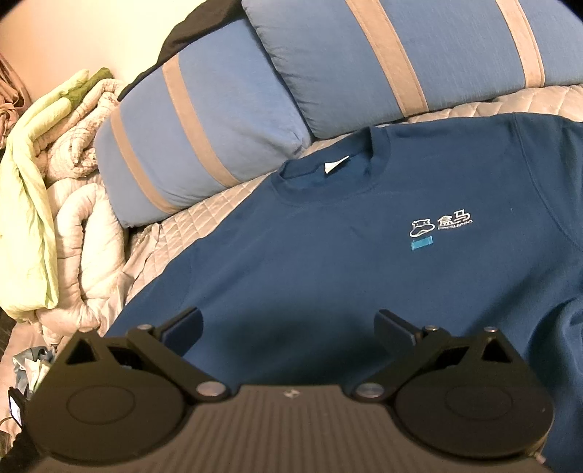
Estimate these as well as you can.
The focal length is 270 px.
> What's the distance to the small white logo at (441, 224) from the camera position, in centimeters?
Close to 22.3 cm.
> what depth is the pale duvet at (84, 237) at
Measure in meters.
It's about 0.587 m away.
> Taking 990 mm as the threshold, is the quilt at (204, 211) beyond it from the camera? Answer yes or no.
no
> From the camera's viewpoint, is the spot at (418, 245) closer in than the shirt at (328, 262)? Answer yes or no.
yes
